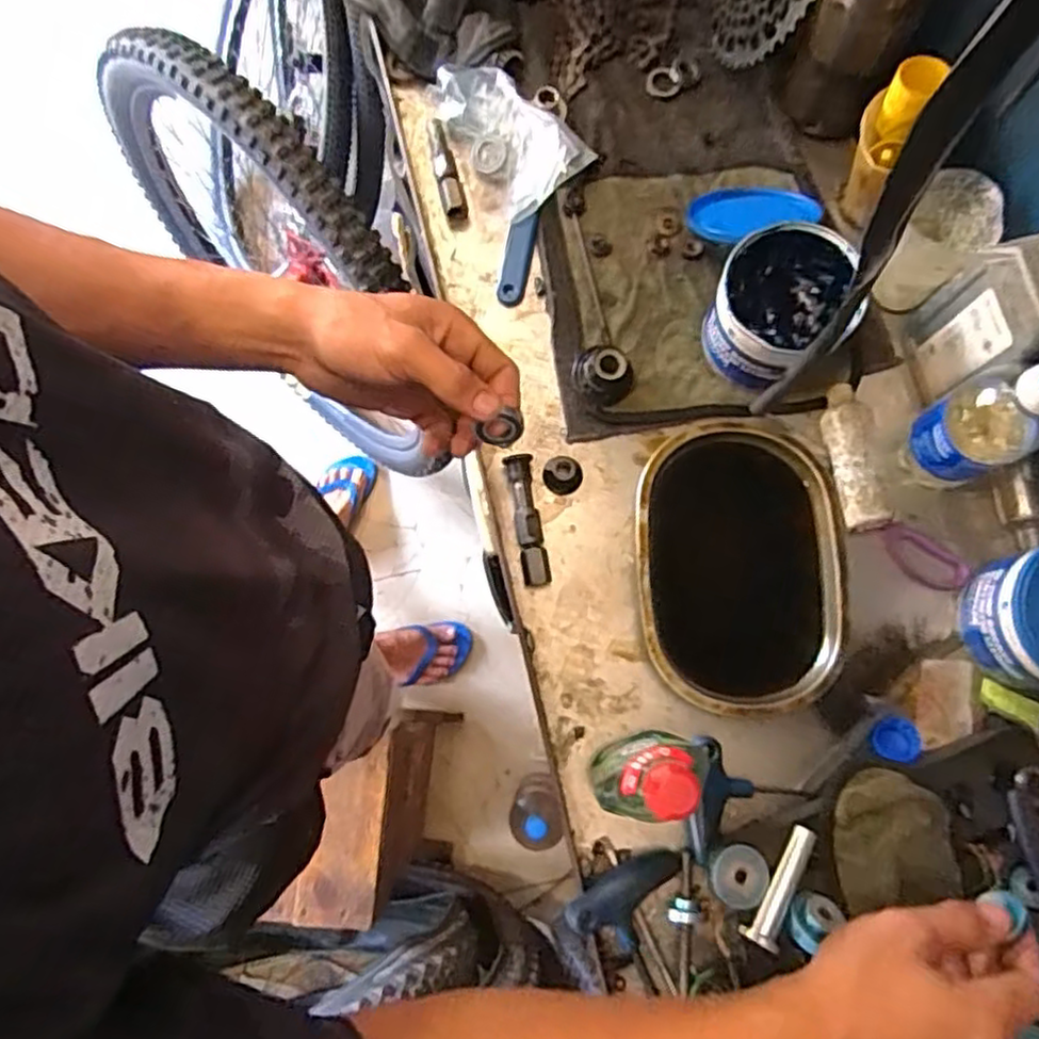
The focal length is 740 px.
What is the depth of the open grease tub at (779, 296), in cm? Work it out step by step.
Opposite edges: (825, 226), (719, 375)
Physical size across the line of sight ≈ 14.2 cm
Size in the image = √((825 − 719)² + (375 − 226)²) = 183 px
Depth = focal length × physical size ÷ size in the image = 740 × 14.2 ÷ 183 = 57.4 cm
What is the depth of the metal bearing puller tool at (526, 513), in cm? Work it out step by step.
Opposite edges: (514, 454), (538, 588)
Physical size across the line of sight ≈ 10.7 cm
Size in the image = √((538 − 514)² + (588 − 454)²) = 136 px
Depth = focal length × physical size ÷ size in the image = 740 × 10.7 ÷ 136 = 58.2 cm
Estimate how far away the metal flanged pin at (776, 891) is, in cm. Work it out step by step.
Opposite edges: (814, 831), (756, 945)
Physical size across the line of sight ≈ 8.1 cm
Size in the image = √((814 − 756)² + (945 − 831)²) = 128 px
Depth = focal length × physical size ÷ size in the image = 740 × 8.1 ÷ 128 = 46.8 cm
